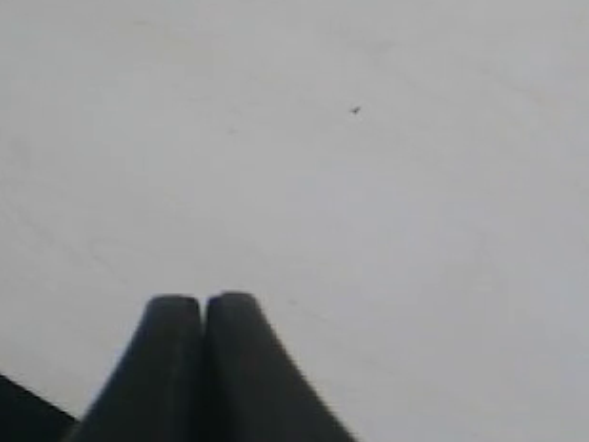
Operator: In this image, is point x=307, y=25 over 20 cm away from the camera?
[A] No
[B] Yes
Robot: [B] Yes
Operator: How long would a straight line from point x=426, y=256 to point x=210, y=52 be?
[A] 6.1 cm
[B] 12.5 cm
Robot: [B] 12.5 cm
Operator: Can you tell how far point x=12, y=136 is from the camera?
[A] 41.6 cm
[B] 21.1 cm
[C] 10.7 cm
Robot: [A] 41.6 cm
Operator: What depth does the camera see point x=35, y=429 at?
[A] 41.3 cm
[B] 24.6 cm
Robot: [A] 41.3 cm
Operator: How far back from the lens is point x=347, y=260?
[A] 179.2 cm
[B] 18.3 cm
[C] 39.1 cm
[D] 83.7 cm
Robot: [C] 39.1 cm
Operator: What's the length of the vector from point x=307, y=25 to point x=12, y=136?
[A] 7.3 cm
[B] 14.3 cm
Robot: [B] 14.3 cm
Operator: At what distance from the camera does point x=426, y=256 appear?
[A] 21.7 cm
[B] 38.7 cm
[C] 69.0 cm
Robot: [B] 38.7 cm
